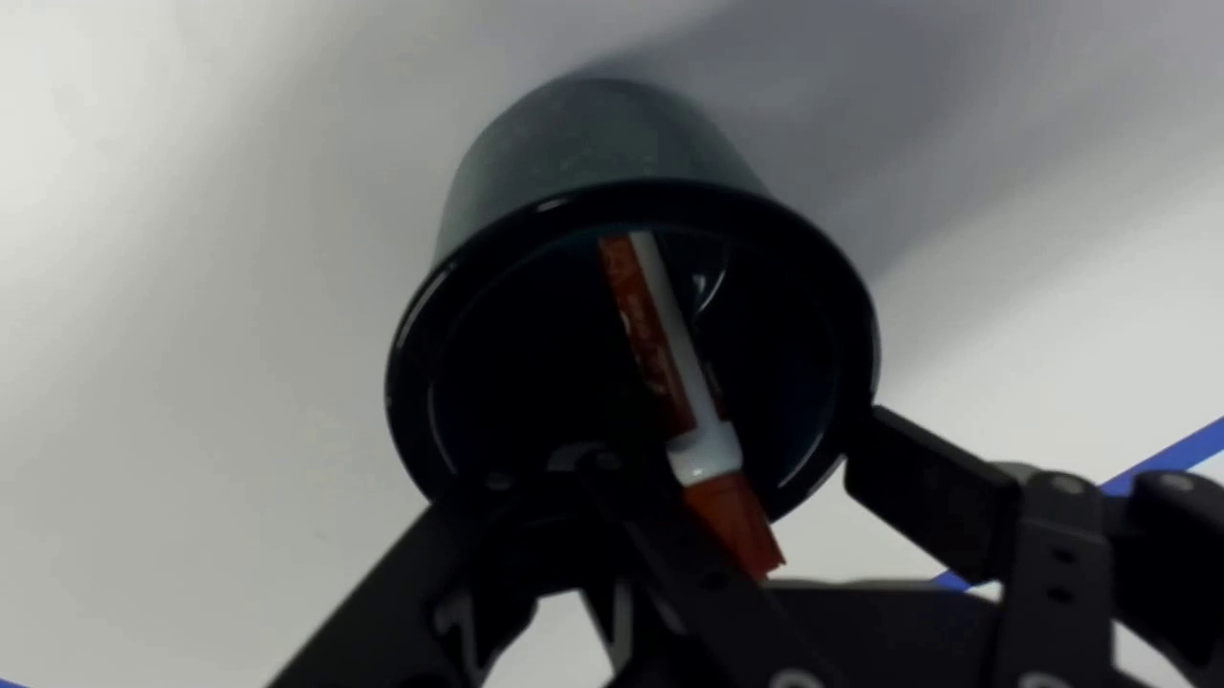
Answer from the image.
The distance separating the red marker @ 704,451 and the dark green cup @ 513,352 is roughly 57mm.
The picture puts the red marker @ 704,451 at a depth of 163mm.
